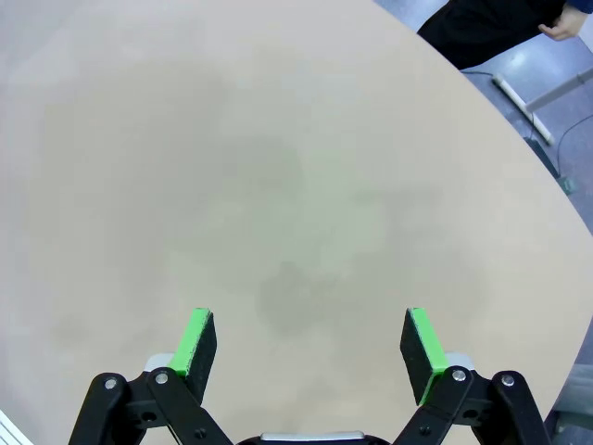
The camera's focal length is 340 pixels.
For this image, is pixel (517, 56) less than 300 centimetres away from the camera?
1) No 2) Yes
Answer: 2) Yes
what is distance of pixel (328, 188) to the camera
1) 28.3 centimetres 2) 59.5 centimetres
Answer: 1) 28.3 centimetres
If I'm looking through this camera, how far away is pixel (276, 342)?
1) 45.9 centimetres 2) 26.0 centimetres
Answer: 2) 26.0 centimetres
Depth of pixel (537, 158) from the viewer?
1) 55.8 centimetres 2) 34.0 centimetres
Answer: 2) 34.0 centimetres
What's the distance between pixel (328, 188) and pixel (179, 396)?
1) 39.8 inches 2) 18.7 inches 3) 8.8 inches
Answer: 3) 8.8 inches
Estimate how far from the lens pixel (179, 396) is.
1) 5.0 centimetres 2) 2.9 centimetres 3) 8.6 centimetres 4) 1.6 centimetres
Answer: 3) 8.6 centimetres
